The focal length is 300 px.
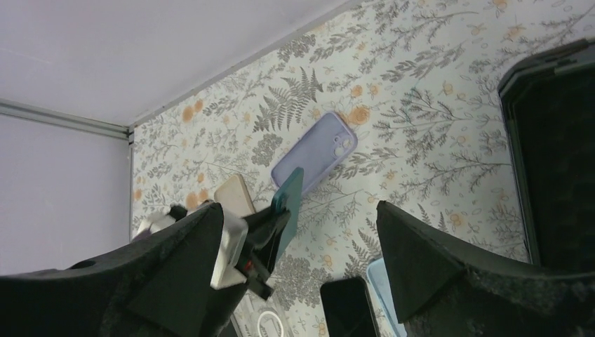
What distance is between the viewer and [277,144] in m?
0.526

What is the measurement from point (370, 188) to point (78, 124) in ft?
2.566

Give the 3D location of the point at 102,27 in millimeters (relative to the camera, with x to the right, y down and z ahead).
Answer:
(-326, -237, 493)

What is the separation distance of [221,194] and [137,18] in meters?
0.326

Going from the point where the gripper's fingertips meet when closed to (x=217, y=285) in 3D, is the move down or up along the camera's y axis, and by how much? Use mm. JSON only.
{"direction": "down", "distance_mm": 64}

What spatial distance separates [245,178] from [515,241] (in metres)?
0.412

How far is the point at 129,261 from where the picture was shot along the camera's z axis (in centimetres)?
7.7

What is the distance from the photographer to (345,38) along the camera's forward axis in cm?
47.7

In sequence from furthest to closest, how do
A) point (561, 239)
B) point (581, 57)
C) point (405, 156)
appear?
point (405, 156) → point (561, 239) → point (581, 57)

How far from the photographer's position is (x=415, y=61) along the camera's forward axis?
16.07 inches

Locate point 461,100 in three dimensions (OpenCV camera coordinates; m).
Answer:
(0.197, -0.088, 0.369)

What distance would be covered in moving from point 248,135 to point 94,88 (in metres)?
0.385

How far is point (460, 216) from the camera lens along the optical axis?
1.159ft

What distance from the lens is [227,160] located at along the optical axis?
59.4cm

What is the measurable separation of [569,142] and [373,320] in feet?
0.984

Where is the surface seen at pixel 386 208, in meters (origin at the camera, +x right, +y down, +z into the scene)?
(0.038, 0.016, 0.135)

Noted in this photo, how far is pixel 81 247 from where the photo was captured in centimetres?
75.2

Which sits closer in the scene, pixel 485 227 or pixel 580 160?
pixel 580 160

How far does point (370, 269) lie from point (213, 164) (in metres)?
0.372

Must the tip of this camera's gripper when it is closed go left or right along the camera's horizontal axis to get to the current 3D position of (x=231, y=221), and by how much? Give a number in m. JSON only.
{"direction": "left", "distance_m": 0.048}

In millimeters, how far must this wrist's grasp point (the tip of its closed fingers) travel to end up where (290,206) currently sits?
236

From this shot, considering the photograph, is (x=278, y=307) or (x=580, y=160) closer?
(x=580, y=160)

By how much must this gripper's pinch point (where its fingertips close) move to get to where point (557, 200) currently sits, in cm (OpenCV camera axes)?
(18.2, 0.2, 6.2)

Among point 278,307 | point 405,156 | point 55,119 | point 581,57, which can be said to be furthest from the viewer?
point 55,119

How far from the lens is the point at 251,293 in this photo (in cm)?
51.5

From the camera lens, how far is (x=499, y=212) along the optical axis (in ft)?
1.089

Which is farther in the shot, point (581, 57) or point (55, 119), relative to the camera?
point (55, 119)
